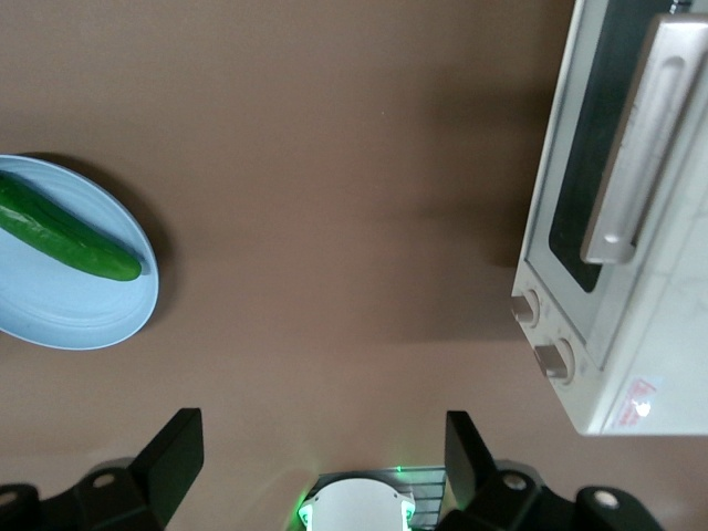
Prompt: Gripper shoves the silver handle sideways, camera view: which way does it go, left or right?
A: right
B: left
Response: A

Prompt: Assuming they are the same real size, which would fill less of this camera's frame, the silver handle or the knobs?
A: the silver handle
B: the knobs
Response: B

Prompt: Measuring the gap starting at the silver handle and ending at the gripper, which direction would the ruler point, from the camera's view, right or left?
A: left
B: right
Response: A

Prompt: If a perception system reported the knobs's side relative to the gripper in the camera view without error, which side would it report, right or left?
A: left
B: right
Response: B

